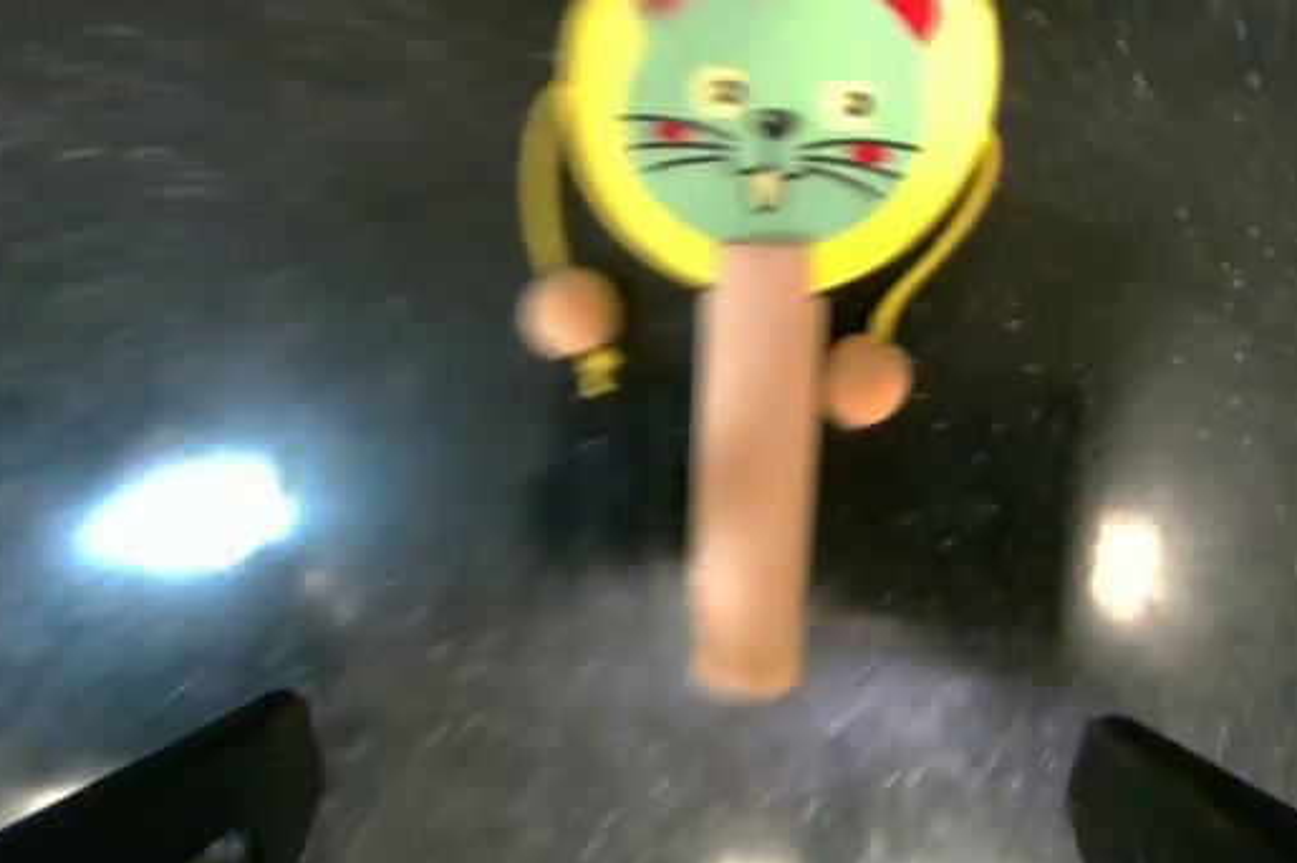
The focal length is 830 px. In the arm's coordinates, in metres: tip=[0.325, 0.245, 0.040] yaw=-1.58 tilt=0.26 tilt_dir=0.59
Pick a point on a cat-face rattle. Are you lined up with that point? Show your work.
Cat-face rattle: at (760, 304)
Where the gripper would land: (719, 673)
Error right in the picture ≈ 0.004 m
Error up in the picture ≈ 0.048 m
Picture right, in the arm's axes = (cos(yaw), sin(yaw)) = (cos(-1.58), sin(-1.58)) = (-0.009, -1.000)
Picture up, in the arm's axes = (-sin(yaw), cos(yaw)) = (1.000, -0.009)
Move = error right · picture right + error up · picture up = 0.004 · (-0.009, -1.000) + 0.048 · (1.000, -0.009) = (0.048, -0.004) m
Target = tip + move = (0.325, 0.245) + (0.048, -0.004) = (0.373, 0.241) m
Distance to move = √(0.048² + (-0.004)²) = 0.048 m
Lined up (within 0.02 m)? 0.048 ≥ 0.02, so no
